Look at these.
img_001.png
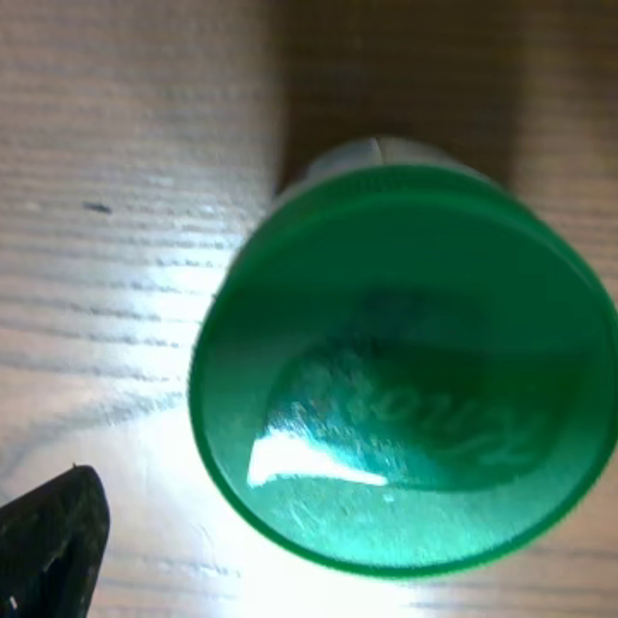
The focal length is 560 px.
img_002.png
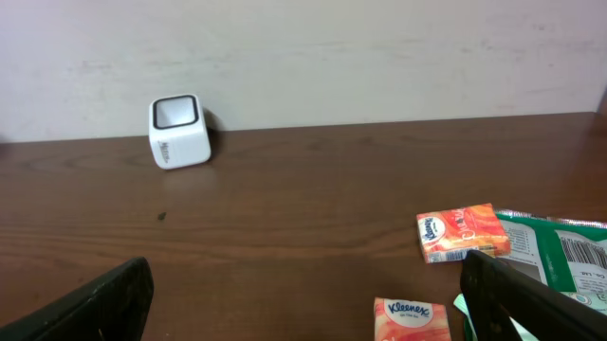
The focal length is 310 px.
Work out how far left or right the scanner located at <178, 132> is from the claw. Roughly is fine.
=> Around 19cm left.
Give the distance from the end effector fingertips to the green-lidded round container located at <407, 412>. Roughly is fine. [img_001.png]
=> Around 2cm, I'd say.
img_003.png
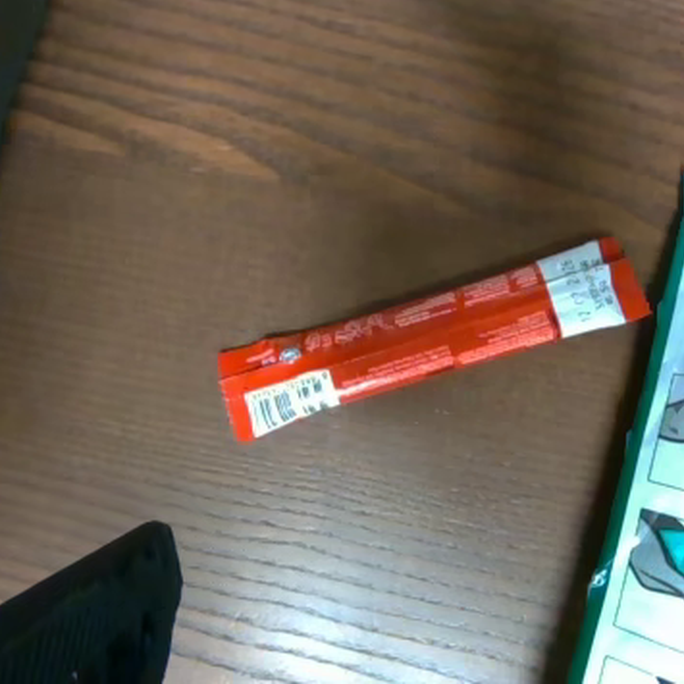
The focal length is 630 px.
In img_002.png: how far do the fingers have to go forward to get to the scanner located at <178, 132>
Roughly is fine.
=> 39cm along the approach axis.
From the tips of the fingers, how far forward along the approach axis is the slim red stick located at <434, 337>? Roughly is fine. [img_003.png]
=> Estimated 13cm.
